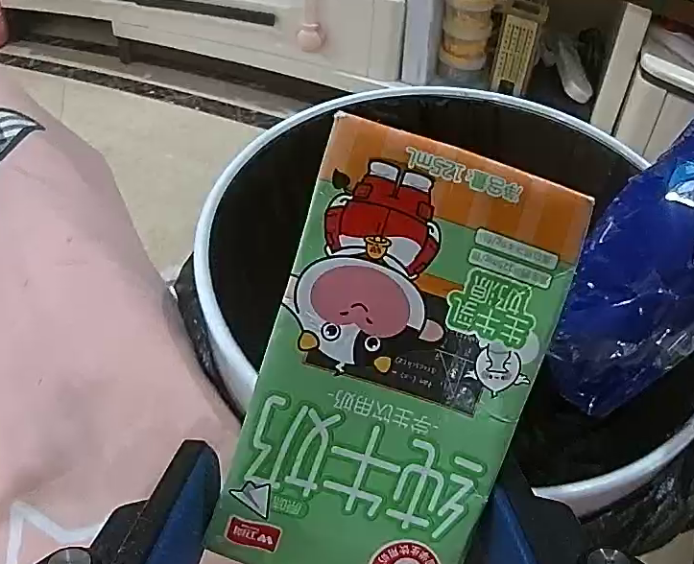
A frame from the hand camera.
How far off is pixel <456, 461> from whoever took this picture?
3.7 in
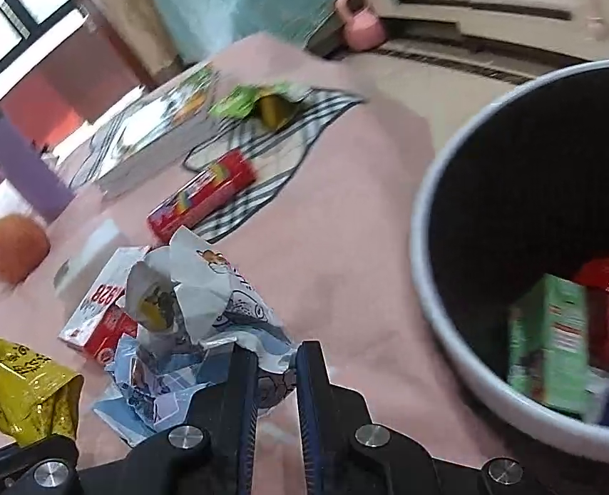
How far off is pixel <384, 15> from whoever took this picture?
58.8 in
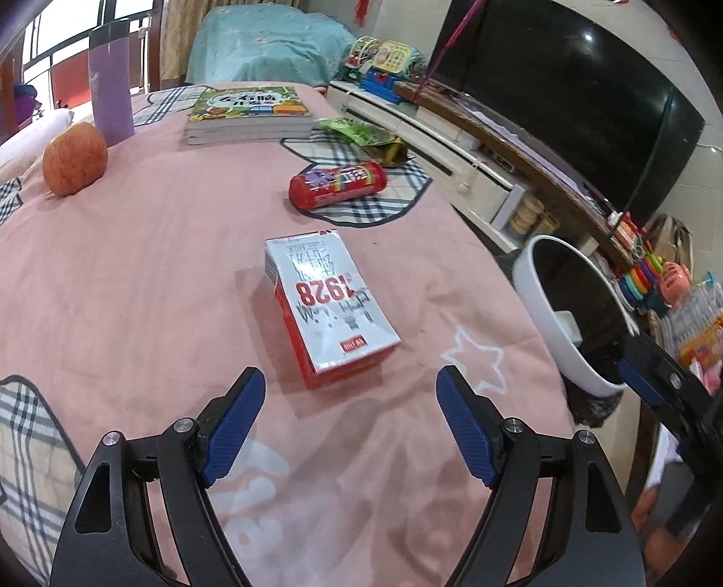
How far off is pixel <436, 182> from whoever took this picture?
43.2 in
